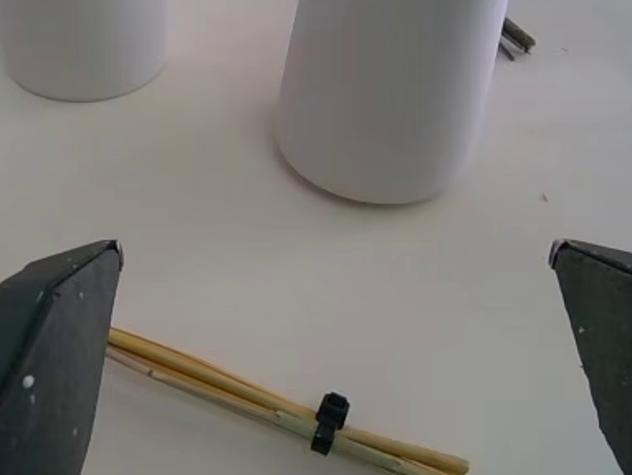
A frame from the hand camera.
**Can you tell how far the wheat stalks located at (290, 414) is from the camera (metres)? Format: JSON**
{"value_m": 0.18}

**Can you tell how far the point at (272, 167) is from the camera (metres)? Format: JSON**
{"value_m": 0.26}

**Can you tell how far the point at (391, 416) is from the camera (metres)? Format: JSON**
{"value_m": 0.20}

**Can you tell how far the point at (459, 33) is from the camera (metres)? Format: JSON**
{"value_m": 0.21}

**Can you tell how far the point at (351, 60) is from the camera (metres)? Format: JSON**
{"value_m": 0.21}

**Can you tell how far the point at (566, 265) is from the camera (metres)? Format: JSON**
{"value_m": 0.10}

